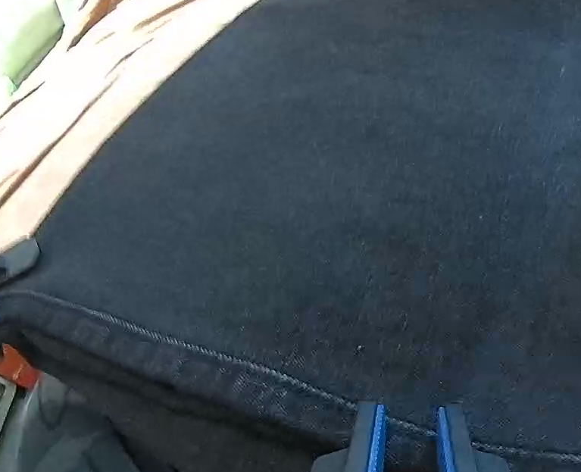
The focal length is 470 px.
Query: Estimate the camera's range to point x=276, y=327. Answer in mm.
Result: roughly 147 millimetres
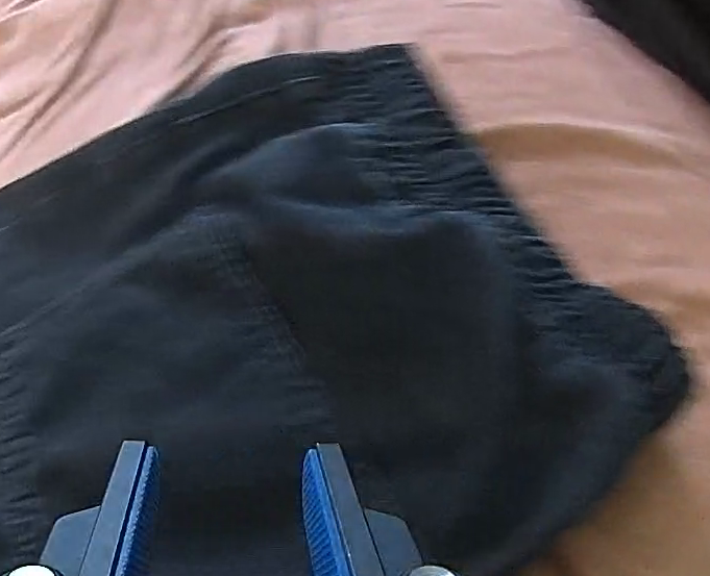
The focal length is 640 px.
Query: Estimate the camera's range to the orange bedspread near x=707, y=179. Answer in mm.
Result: roughly 289 millimetres
